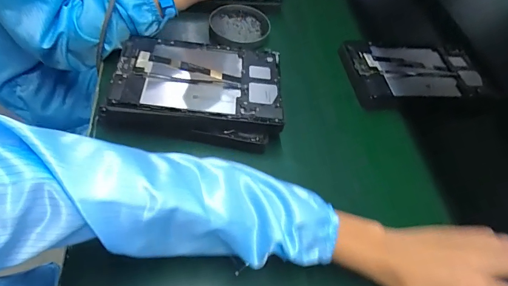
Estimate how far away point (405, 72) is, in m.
0.612
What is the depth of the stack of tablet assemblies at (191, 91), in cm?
52.5
